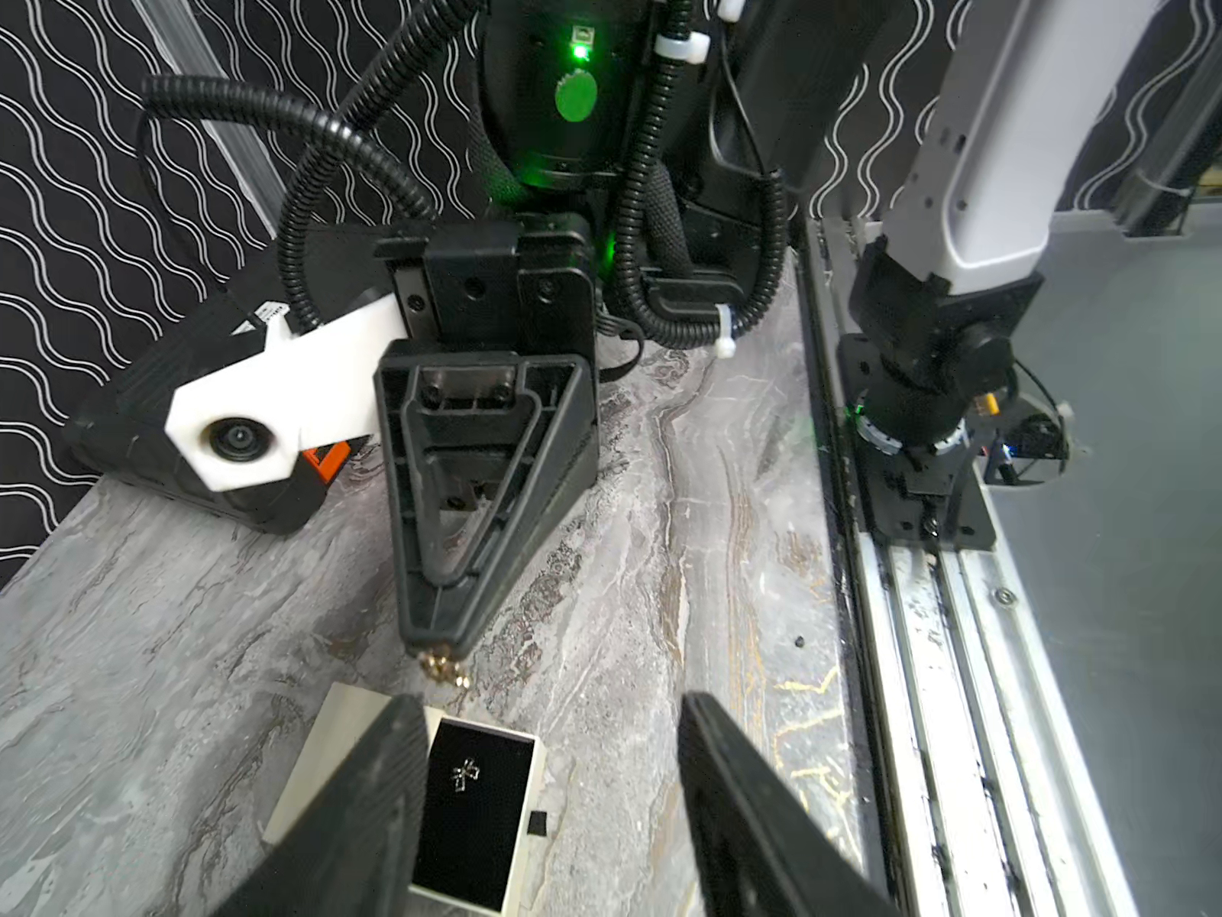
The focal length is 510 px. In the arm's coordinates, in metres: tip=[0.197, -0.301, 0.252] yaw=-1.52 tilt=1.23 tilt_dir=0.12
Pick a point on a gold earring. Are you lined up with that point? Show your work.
Gold earring: pixel (444, 666)
Spot straight below the gripper: (641, 871)
Offset right in the picture: about -0.026 m
Offset up in the picture: about 0.014 m
Picture right, in the arm's axes = (cos(yaw), sin(yaw)) = (cos(-1.52), sin(-1.52)) = (0.051, -0.999)
Picture up, in the arm's axes = (-sin(yaw), cos(yaw)) = (0.999, 0.051)
Move = offset right * picture right + offset up * picture up = -0.026 * (0.051, -0.999) + 0.014 * (0.999, 0.051) = (0.013, 0.027) m
Goal = tip + move = (0.197, -0.301) + (0.013, 0.027) = (0.210, -0.274) m
Length of the move = sqrt(0.013^2 + 0.027^2) = 0.030 m
Lined up (within 0.02 m)? 0.030 >= 0.02, so no
